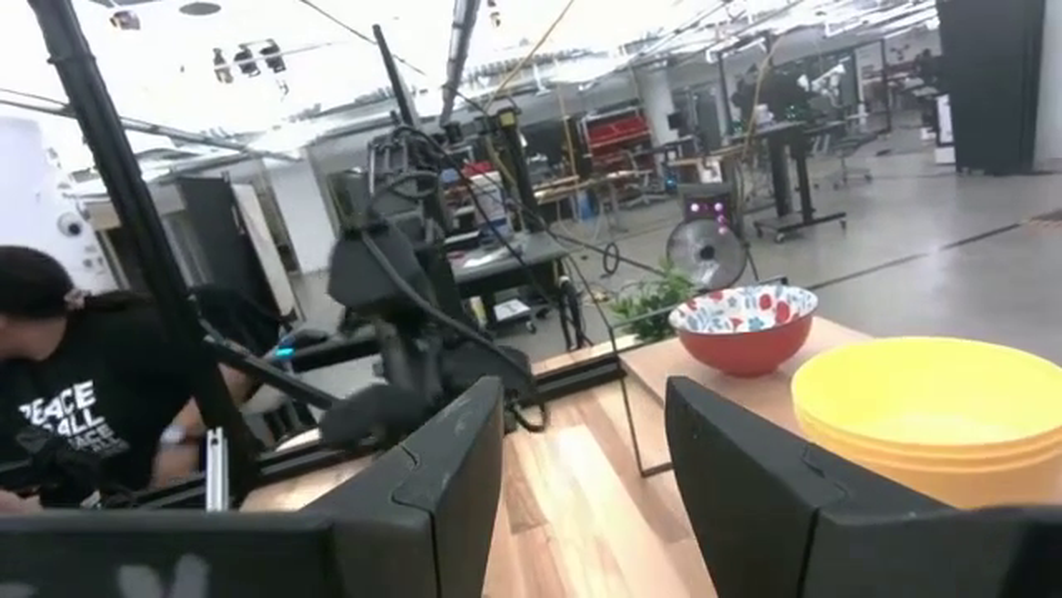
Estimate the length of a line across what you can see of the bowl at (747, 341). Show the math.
Real size ≈ 9.8 cm
Edge pixels: (677, 331), (808, 331)
Size in pixels = 808 - 677 = 131 px
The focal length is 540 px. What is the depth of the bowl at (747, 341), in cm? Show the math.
Distance = focal length · real size / size in pixels = 540 · 9.8 / 131 = 40.4 cm
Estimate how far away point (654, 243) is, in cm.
479.5
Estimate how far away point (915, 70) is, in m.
5.01
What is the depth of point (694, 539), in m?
0.49
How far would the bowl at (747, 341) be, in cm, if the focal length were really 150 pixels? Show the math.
Distance = focal length · real size / size in pixels = 150 · 9.8 / 131 = 11.2 cm
